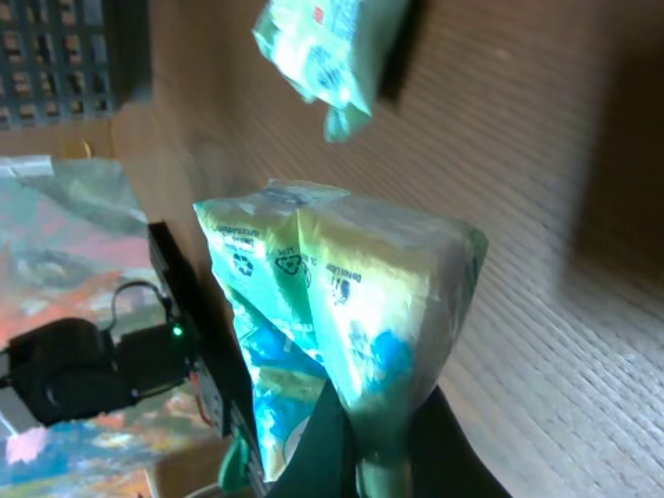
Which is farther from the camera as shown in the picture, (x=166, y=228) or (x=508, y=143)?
(x=166, y=228)

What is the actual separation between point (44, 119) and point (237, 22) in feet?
0.99

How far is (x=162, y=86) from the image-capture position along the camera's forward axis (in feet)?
1.59

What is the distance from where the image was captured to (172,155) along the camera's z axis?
0.51 metres

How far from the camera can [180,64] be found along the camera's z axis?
0.42m

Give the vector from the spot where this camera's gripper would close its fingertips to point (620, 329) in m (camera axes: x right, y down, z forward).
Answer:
(0.072, -0.012, 0.023)

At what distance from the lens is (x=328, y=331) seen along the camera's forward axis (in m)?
0.08

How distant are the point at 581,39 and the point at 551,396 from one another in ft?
0.35

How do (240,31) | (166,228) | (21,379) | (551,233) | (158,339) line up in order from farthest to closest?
(166,228), (158,339), (21,379), (240,31), (551,233)

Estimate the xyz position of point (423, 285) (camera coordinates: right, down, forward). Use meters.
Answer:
(0.014, 0.005, 0.065)

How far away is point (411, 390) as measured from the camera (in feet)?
0.24

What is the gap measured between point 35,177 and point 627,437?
3.254ft

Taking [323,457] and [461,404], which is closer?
[323,457]

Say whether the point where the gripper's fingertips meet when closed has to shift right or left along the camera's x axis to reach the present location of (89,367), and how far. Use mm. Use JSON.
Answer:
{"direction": "left", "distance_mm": 221}

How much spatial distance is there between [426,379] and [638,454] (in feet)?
0.30

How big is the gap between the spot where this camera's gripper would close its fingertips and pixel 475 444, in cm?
10.6

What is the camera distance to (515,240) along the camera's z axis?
143mm

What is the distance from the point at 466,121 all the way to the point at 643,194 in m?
0.06

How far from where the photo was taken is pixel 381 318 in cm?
6.9

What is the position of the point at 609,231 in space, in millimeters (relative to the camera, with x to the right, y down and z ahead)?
(75, -5, 116)

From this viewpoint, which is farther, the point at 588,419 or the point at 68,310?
the point at 68,310

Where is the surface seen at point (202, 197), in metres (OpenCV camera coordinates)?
(-0.122, -0.049, 0.438)

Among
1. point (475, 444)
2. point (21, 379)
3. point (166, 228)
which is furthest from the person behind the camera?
point (166, 228)

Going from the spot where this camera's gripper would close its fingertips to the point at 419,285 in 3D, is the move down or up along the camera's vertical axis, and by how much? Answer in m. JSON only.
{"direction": "up", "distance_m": 0.029}

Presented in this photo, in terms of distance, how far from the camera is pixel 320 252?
76 millimetres

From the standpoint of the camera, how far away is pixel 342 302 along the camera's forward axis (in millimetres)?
74

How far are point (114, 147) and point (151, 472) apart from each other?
111.9cm
